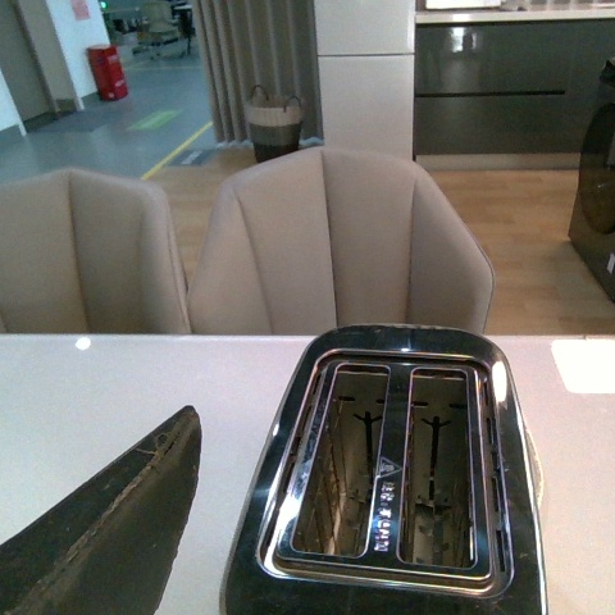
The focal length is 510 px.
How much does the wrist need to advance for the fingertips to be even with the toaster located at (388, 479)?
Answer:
0.112m
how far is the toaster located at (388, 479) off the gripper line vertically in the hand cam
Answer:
Down: 0.140m
